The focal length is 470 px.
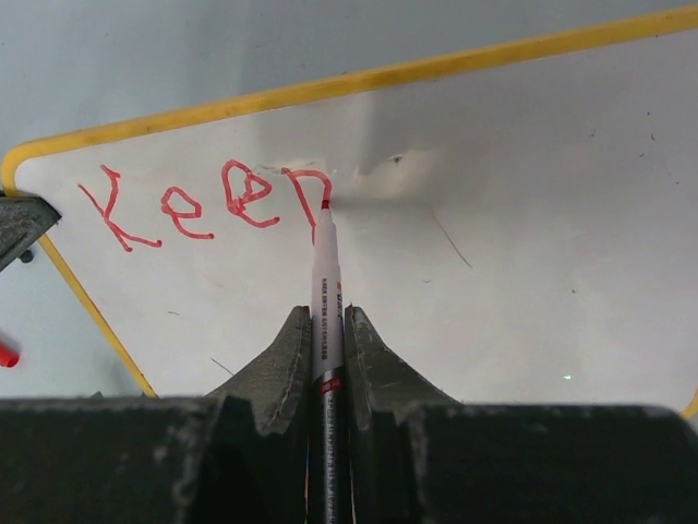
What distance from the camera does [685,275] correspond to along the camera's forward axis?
19.1 cm

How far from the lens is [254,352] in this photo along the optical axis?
0.244 metres

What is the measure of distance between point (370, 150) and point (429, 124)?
0.022 metres

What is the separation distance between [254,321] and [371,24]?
24.7 centimetres

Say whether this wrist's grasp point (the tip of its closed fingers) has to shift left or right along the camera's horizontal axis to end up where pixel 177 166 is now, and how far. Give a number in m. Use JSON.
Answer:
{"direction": "left", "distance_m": 0.060}

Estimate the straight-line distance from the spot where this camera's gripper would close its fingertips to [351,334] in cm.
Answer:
3.4

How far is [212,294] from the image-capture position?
0.219 m

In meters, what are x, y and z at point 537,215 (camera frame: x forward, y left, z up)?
(0.180, -0.071, 0.017)

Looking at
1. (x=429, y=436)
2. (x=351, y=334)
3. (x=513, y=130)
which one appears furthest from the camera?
(x=513, y=130)

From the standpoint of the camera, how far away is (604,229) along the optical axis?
181 millimetres

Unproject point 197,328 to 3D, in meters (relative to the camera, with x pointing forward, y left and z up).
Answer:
(0.234, 0.077, -0.033)

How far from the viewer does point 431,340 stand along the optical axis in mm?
225

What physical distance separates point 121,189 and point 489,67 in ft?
0.475

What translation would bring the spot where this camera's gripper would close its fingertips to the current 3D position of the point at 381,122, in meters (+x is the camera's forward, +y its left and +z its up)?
(0.014, -0.017, 0.066)

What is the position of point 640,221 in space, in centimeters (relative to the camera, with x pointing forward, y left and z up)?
(17.8, -10.8, 1.5)

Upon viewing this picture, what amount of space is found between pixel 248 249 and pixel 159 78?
25.5 cm

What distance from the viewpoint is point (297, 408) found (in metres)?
0.080

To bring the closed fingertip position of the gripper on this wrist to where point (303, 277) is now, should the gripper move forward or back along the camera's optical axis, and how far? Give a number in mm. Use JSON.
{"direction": "forward", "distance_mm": 59}

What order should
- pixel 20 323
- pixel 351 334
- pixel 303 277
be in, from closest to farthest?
pixel 351 334 < pixel 303 277 < pixel 20 323

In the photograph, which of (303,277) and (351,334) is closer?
(351,334)

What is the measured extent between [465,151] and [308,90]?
2.32 inches

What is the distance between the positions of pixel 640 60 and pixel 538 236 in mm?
67

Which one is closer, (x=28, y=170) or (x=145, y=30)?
(x=28, y=170)

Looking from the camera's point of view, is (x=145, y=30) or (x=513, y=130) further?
(x=145, y=30)

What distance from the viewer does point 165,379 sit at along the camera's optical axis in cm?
26.4

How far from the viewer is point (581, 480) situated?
0.104 ft

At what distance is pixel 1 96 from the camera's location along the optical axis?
1.335 feet
